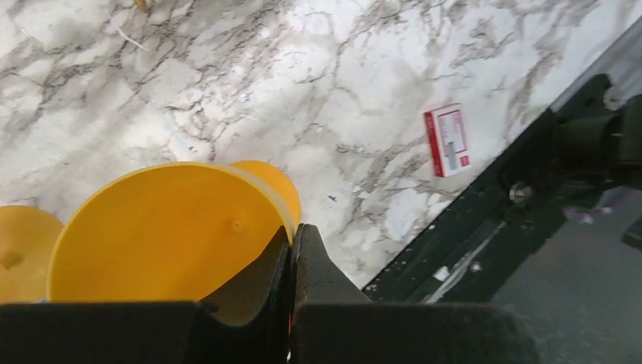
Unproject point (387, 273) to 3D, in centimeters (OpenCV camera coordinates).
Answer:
(6.7, 9.3, 39.9)

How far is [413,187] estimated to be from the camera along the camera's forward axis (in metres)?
0.400

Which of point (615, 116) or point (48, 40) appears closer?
point (48, 40)

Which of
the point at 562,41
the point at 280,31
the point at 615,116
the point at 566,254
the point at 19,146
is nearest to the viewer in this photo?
the point at 19,146

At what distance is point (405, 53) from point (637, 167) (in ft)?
0.759

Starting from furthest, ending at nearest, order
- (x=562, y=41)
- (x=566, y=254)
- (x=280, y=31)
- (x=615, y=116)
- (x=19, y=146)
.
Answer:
(x=566, y=254)
(x=562, y=41)
(x=615, y=116)
(x=280, y=31)
(x=19, y=146)

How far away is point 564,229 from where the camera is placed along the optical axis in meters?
0.481

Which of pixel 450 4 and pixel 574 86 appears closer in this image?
pixel 450 4

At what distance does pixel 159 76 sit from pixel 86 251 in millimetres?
205

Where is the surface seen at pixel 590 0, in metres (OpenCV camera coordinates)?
(0.319, -0.215, 0.463)

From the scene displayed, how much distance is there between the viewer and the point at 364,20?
365mm

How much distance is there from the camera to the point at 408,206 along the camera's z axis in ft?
1.315

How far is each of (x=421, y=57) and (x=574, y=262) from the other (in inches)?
13.09

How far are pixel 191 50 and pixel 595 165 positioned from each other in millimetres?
408

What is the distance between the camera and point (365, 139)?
0.377m

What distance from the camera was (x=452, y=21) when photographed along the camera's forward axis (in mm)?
399

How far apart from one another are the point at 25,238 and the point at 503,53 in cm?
47.7

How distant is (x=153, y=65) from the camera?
1.003 ft

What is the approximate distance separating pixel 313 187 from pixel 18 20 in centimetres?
25.8

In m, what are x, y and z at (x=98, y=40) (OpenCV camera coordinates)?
(-0.169, -0.107, 0.291)

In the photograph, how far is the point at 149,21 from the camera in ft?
0.990

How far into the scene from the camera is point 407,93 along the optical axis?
0.388 m

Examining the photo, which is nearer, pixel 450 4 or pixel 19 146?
pixel 19 146
